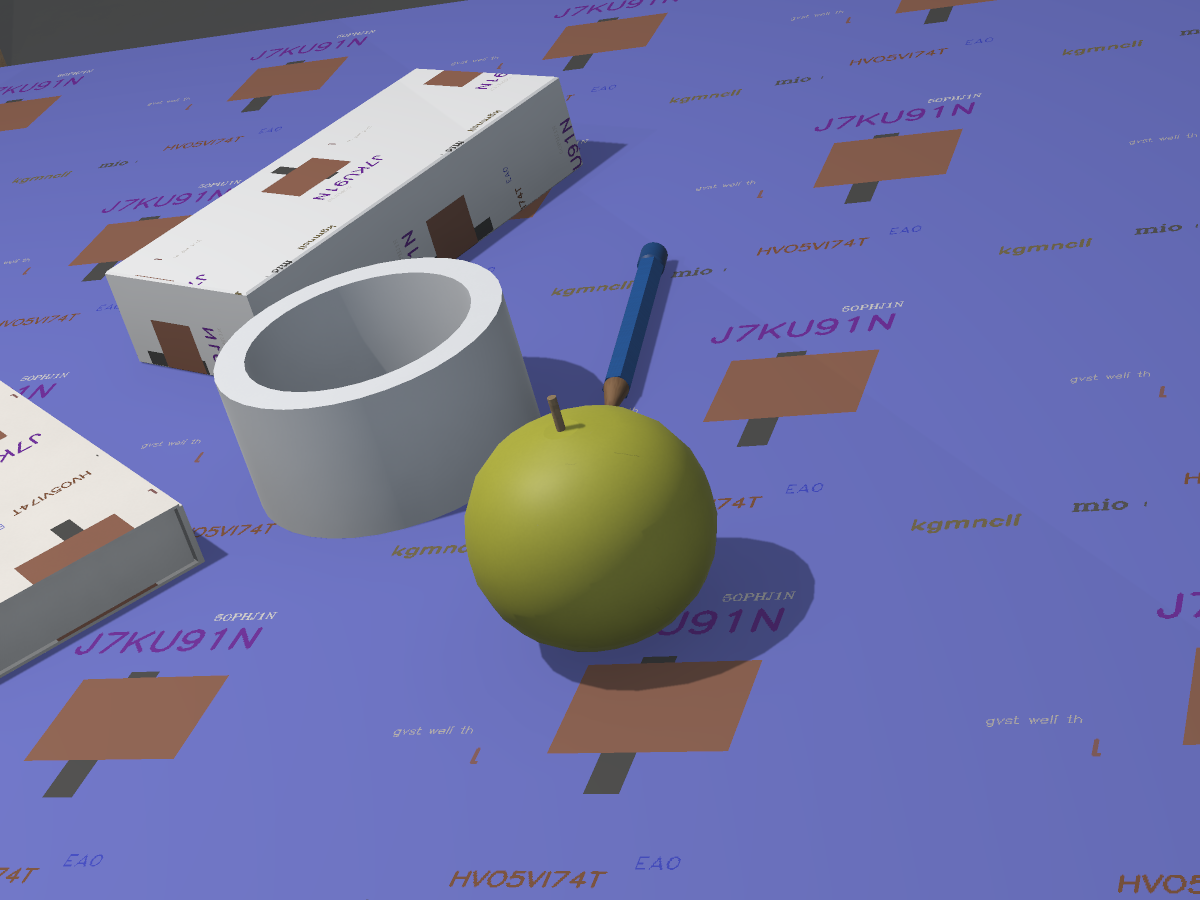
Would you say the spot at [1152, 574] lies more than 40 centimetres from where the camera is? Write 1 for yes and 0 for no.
1

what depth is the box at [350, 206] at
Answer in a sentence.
The picture puts the box at [350, 206] at a depth of 88.2 centimetres.

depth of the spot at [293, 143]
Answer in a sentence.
Along the camera's viewing axis, the spot at [293, 143] is 107.0 centimetres out.

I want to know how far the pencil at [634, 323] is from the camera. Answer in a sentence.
The picture puts the pencil at [634, 323] at a depth of 80.9 centimetres.

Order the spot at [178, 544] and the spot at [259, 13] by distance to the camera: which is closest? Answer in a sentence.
Looking at the spot at [178, 544] and the spot at [259, 13], what sits nearer the lens is the spot at [178, 544].

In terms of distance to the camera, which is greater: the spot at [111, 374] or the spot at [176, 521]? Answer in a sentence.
As for the spot at [111, 374] and the spot at [176, 521], the farther away is the spot at [111, 374].

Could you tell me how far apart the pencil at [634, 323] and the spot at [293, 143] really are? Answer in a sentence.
The estimated distance from the spot at [293, 143] to the pencil at [634, 323] is 31.4 centimetres.

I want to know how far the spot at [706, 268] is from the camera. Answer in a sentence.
Seen from the camera, the spot at [706, 268] lies at a depth of 85.3 centimetres.

